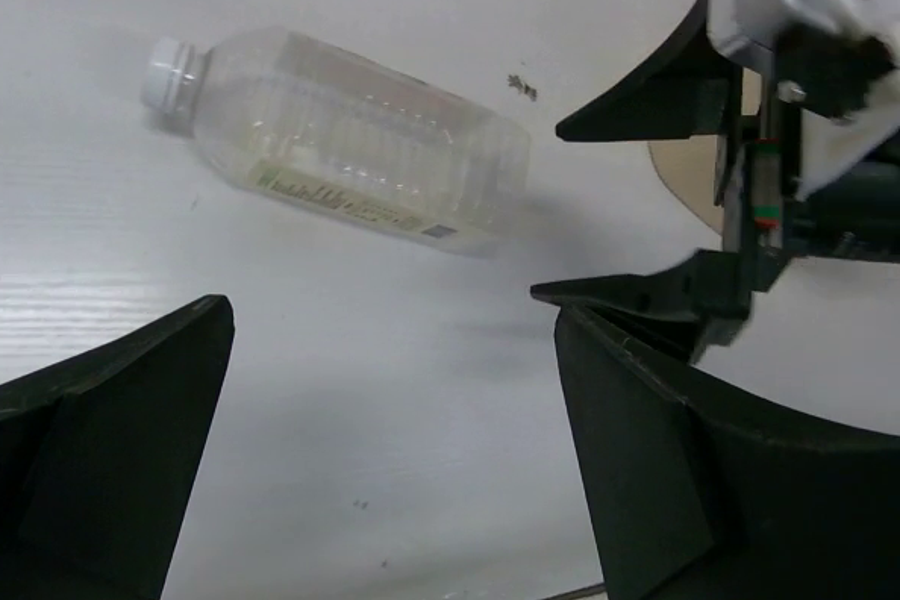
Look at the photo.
Find the distance between the bottle at (x=347, y=143) and the camera. Measure in centimetres. approx. 33.7 centimetres
What's the horizontal offset of the bottle at (x=347, y=143) from the tool tip in this view? Measure in centimetres. left 3.4 centimetres
